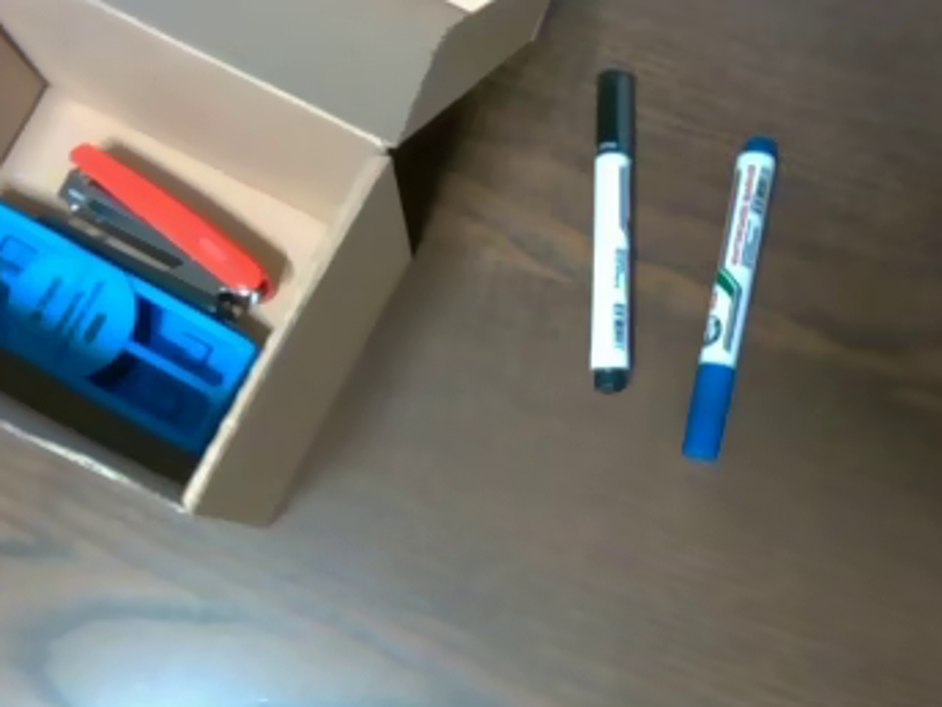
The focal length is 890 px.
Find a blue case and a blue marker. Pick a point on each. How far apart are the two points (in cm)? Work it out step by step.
Blue case: at (28, 289), depth ~ 36.1 cm
Blue marker: at (757, 163), depth ~ 37.1 cm
Difference in the image plane ~ 30.6 cm
Depth difference = 37.1 - 36.1 = 1.0 cm
Distance = sqrt(difference in the image plane**2 + depth difference**2) = sqrt(30.6**2 + 1.0**2) = 30.6 cm
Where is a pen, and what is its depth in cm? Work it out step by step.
Pixel: (612, 311)
Edges: (612, 69), (612, 390)
Size in the image = 390 - 69 = 321 px
True size ~ 14.2 cm
Depth = focal length * true size / size in the image = 890 * 14.2 / 321 = 39.4 cm
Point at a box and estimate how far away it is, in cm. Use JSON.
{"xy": [258, 94], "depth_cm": 29.6}
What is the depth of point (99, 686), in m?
0.373
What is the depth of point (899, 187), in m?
0.382
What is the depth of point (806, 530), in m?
0.369
